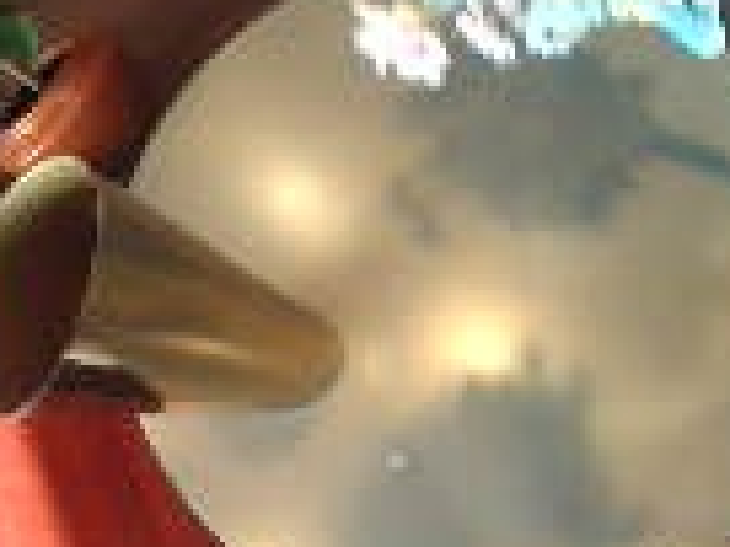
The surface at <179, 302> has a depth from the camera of 168 mm.
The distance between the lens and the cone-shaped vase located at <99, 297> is 113 mm.
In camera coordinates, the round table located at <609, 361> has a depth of 319 mm.
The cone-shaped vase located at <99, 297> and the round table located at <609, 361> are 369 mm apart.
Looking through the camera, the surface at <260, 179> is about 465 mm away.
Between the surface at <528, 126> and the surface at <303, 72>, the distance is 276 mm.
